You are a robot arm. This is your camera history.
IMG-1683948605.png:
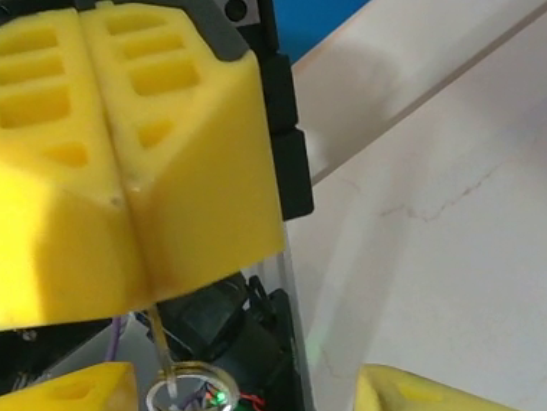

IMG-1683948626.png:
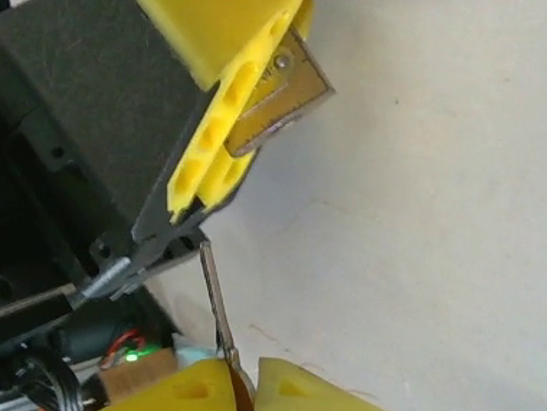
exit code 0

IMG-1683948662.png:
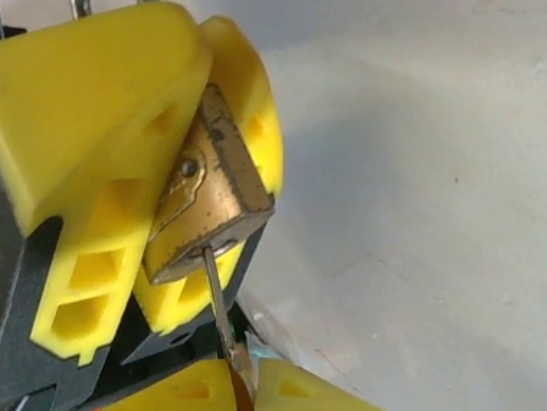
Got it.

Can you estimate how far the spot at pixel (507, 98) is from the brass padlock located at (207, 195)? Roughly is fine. 0.05 m
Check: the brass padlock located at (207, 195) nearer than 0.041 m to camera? no
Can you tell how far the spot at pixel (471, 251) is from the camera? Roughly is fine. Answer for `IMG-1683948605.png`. 0.47 m
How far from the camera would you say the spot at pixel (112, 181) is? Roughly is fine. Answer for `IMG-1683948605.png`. 0.06 m
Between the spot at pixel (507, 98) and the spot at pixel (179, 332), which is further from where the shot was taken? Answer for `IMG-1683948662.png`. the spot at pixel (179, 332)
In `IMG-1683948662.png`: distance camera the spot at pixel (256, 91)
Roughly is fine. 0.10 m
